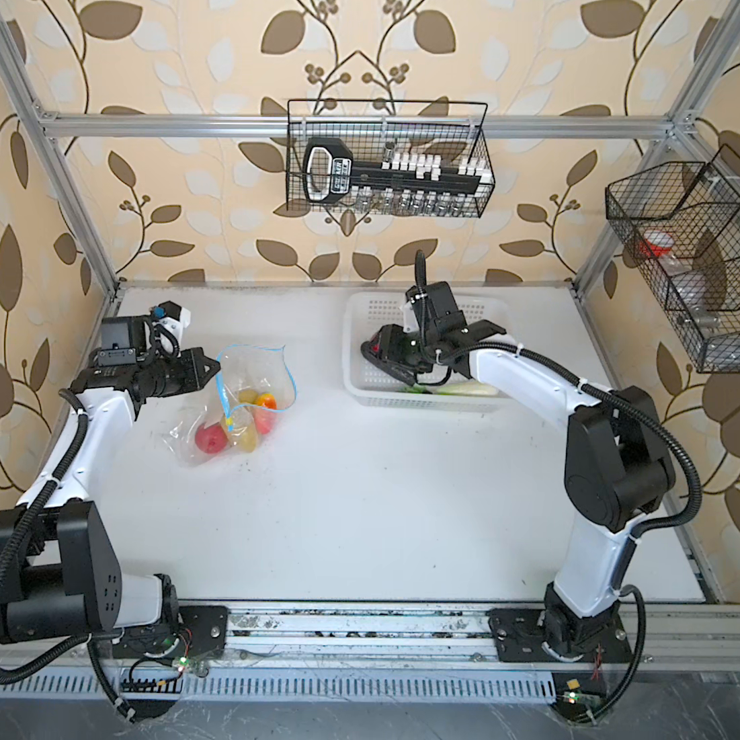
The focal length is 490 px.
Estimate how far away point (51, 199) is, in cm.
103.0
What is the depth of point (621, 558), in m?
0.57
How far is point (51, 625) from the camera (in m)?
0.43
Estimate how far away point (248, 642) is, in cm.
74.6
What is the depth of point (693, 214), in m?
0.86
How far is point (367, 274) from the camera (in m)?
1.24
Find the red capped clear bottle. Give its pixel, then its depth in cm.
(656, 244), 82.1 cm
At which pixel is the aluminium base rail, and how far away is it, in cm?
(265, 650), 73.9 cm
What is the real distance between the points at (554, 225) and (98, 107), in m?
0.99
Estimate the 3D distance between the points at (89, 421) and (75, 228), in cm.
72.8
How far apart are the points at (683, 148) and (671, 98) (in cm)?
9.4
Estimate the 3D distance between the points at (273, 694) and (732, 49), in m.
1.24
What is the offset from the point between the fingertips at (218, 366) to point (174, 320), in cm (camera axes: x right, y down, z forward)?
-5.3, -7.7, -7.8
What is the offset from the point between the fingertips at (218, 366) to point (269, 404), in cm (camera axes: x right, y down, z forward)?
8.1, 7.7, 8.3
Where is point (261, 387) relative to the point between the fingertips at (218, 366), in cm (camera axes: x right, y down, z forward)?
6.0, 5.0, 13.3
